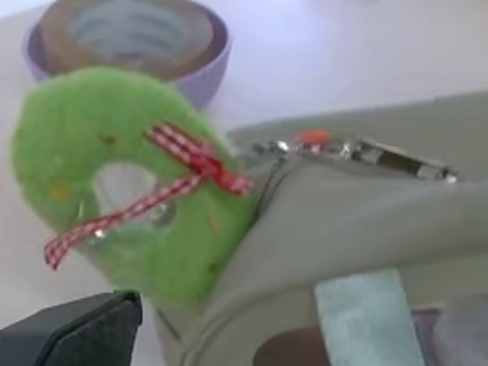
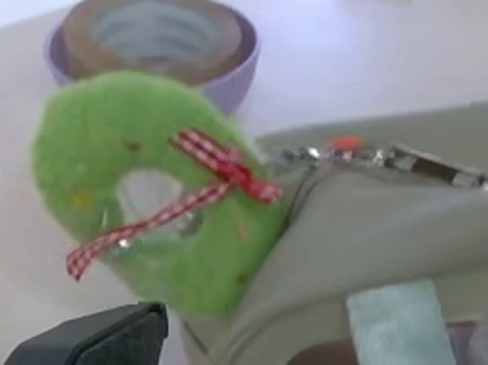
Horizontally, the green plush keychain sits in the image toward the left.
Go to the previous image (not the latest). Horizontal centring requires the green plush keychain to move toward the right.
